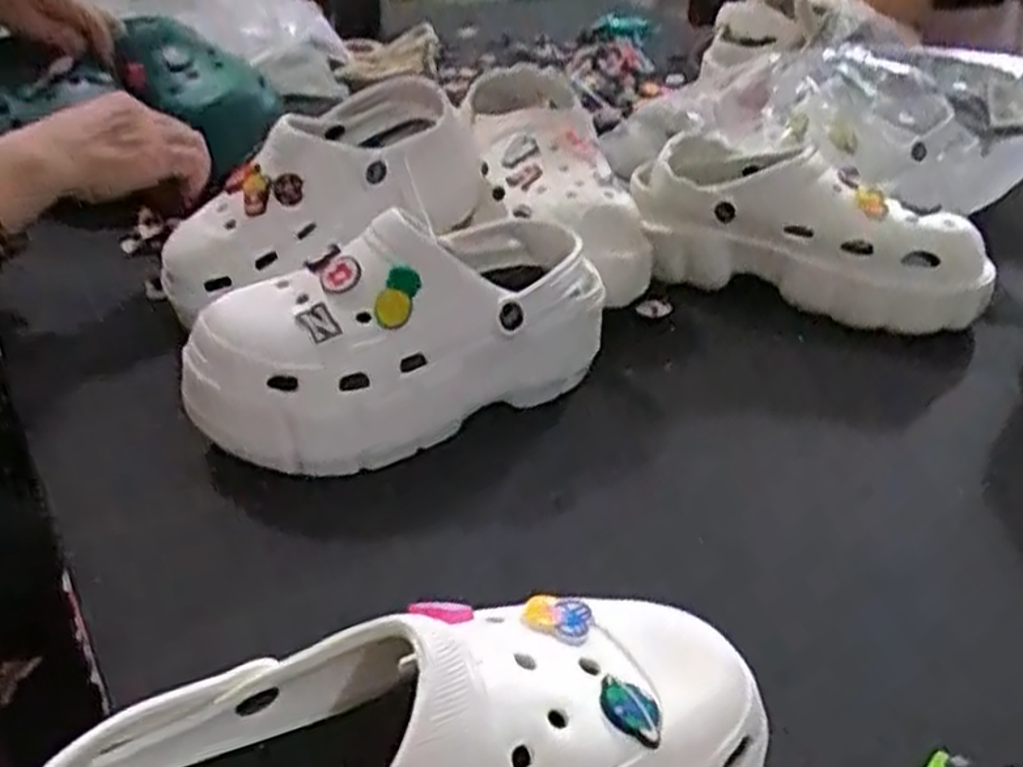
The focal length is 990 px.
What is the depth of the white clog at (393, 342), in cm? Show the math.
Opposite edges: (187, 416), (587, 256)
Real size ≈ 24.8 cm
Size in the image = √((587 - 187)² + (416 - 256)²) = 431 px
Depth = focal length × real size / size in the image = 990 × 24.8 / 431 = 57.0 cm
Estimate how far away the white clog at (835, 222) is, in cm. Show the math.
Opposite edges: (630, 188), (997, 277)
Real size ≈ 27.3 cm
Size in the image = √((997 - 630)² + (277 - 188)²) = 378 px
Depth = focal length × real size / size in the image = 990 × 27.3 / 378 = 71.5 cm
